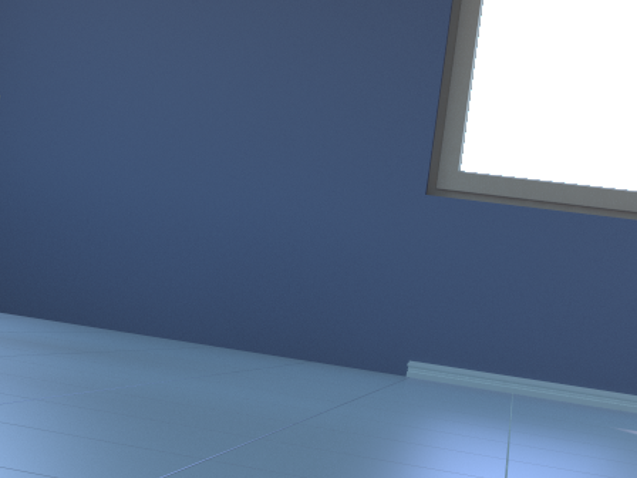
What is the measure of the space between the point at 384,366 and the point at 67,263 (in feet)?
4.53

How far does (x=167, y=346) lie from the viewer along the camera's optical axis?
4521 mm

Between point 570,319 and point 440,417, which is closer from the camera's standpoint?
point 440,417

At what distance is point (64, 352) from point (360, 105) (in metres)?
2.07

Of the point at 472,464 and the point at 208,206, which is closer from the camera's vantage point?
the point at 472,464

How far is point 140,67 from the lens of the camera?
5226 mm

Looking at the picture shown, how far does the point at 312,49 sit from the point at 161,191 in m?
0.85

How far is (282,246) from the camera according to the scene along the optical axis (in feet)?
16.7

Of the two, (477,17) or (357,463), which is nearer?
(357,463)

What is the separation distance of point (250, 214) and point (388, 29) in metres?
0.92

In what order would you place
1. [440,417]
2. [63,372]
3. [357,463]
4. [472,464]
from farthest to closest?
1. [440,417]
2. [63,372]
3. [472,464]
4. [357,463]

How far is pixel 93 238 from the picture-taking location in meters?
5.20

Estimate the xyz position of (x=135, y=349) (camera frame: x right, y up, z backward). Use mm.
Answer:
(-589, -356, -4040)

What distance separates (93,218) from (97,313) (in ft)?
1.31

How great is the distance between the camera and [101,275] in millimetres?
5186

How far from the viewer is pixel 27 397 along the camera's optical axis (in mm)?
2105

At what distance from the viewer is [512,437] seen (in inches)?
111

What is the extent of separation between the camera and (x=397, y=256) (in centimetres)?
501

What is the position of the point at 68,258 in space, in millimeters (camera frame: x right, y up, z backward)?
(-1044, -81, -5212)

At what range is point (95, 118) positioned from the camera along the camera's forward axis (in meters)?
5.24

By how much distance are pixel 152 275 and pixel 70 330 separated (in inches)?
24.6

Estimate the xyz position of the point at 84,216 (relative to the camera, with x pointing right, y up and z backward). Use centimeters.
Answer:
(-98, 9, -521)

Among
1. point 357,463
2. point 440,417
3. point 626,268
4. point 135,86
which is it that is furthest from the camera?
point 135,86
